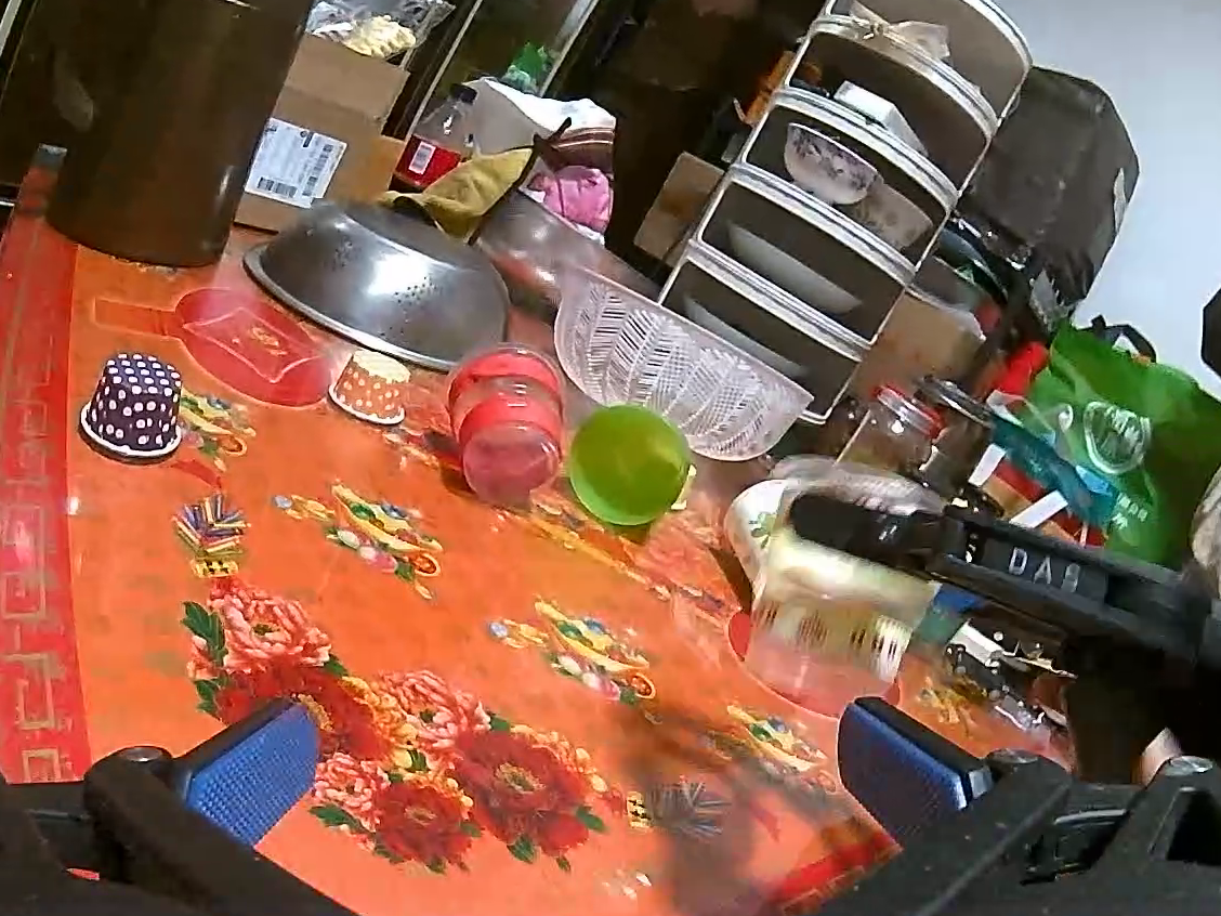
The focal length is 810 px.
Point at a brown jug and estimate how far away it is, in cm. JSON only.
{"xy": [175, 62], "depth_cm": 44.0}
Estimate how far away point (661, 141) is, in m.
1.497
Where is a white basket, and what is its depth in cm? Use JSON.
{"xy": [632, 350], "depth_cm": 60.5}
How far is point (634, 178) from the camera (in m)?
1.519
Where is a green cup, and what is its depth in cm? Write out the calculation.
Pixel: (627, 462)
Edges: (598, 518), (654, 414)
Size in pixels = √((654 - 598)² + (518 - 414)²) = 118 px
Real size ≈ 7.4 cm
Distance from the camera = focal length × real size / size in pixels = 810 × 7.4 / 118 = 50.8 cm
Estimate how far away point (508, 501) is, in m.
0.452
